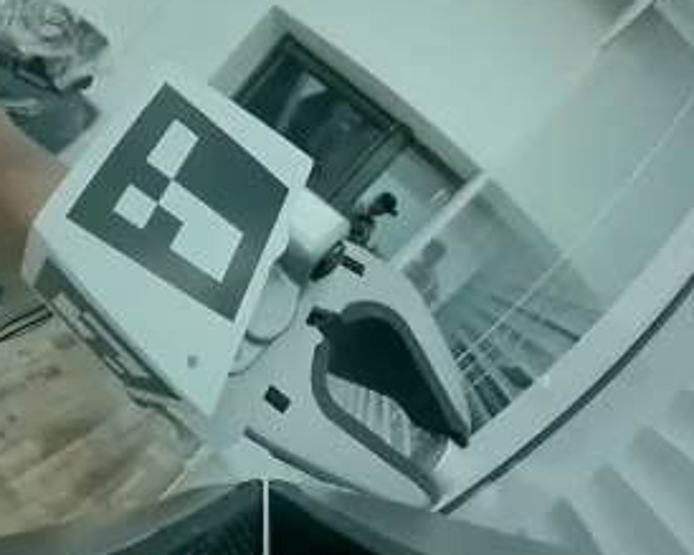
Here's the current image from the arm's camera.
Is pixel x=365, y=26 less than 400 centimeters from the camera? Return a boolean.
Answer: True
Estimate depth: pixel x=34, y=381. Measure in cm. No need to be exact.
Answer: Approximately 123 centimeters
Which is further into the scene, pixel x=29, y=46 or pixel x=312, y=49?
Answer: Pixel x=312, y=49
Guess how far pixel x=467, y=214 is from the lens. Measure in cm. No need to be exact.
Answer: Approximately 137 centimeters
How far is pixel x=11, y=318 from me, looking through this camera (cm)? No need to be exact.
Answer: Approximately 135 centimeters
